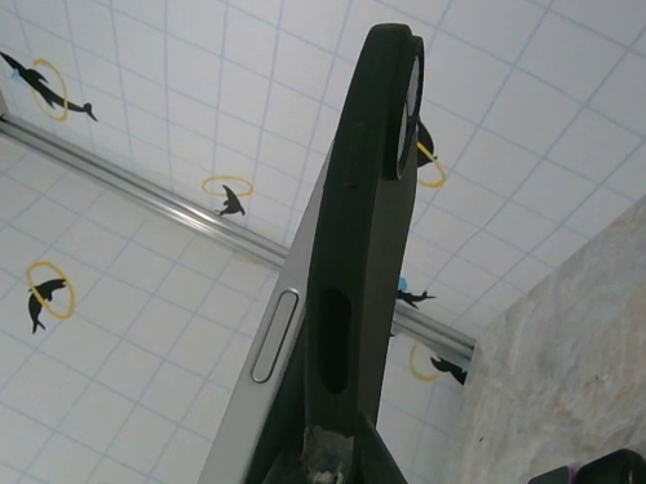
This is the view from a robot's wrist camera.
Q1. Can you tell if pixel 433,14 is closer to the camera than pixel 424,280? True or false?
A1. True.

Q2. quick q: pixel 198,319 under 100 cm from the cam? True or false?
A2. True.

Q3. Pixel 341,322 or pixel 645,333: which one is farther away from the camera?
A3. pixel 645,333

